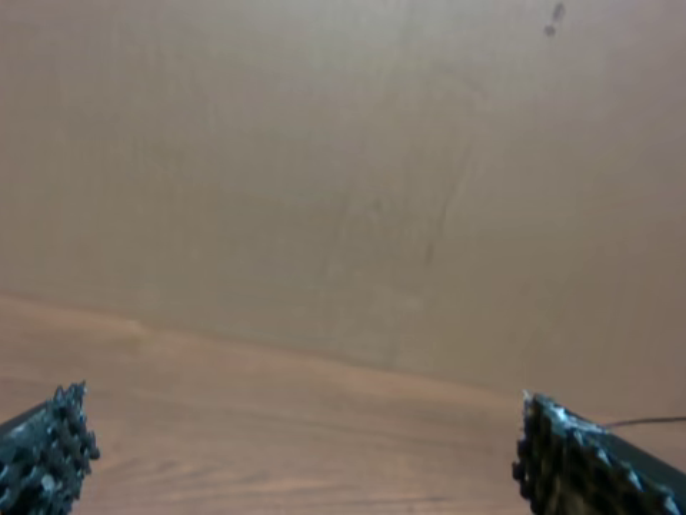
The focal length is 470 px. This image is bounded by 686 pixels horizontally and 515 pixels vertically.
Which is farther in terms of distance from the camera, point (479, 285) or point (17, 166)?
point (479, 285)

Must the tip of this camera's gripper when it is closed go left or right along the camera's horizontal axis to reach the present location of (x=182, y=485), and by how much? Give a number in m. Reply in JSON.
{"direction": "left", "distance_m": 0.126}

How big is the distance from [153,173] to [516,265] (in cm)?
53.9

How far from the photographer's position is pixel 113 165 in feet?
1.840

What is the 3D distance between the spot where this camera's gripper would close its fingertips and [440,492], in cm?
44.7

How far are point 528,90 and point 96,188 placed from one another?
589mm

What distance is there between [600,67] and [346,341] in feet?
1.725

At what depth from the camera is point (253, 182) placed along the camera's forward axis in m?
0.605

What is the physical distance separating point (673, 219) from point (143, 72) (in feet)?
2.659

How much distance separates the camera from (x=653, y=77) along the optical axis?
69.0cm

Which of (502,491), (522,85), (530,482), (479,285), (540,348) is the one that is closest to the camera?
(530,482)

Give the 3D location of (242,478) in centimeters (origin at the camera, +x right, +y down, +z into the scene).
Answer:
(-9.0, 19.6, 40.5)

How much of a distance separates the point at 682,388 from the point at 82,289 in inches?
39.83

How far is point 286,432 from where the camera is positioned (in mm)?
487

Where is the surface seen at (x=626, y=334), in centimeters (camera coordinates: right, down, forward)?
(47.4, 12.8, 80.8)

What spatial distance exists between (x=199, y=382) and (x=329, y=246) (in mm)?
251

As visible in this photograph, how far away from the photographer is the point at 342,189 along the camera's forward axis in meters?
0.635

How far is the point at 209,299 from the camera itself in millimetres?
630

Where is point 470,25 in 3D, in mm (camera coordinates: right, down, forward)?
(165, -302, 613)

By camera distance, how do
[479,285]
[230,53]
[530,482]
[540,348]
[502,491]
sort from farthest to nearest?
[540,348]
[479,285]
[230,53]
[502,491]
[530,482]

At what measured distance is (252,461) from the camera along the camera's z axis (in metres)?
0.431

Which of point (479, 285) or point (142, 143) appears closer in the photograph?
point (142, 143)

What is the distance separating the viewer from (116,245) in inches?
23.04

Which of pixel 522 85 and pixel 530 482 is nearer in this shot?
pixel 530 482

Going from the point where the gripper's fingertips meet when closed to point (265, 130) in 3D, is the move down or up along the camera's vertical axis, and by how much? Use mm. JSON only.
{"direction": "up", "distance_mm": 196}

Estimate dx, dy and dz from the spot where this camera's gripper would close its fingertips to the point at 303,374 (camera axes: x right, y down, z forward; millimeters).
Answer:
(-46, 122, 525)

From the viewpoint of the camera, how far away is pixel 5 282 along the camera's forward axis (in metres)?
0.564
